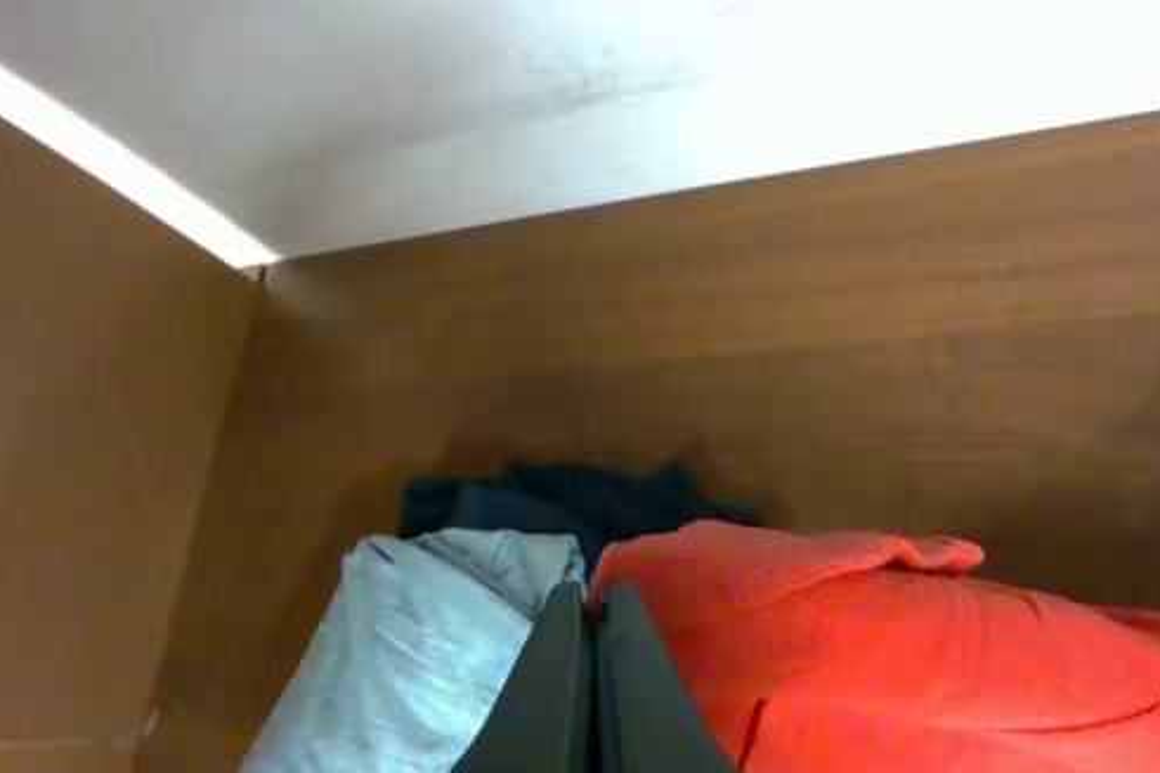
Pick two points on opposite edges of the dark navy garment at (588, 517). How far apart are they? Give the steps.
Physical size ~ 24.7 cm
Edge pixels: (402, 515), (757, 520)
Size in the image = sqrt((757 - 402)**2 + (520 - 515)**2) = 355 px
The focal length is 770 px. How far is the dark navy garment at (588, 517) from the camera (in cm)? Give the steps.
Distance = focal length * physical size / size in the image = 770 * 24.7 / 355 = 53.6 cm
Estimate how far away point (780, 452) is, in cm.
51.2
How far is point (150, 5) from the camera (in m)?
0.482
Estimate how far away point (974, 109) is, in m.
0.524
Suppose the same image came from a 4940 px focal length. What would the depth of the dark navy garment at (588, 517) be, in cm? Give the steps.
Distance = focal length * physical size / size in the image = 4940 * 24.7 / 355 = 343.7 cm
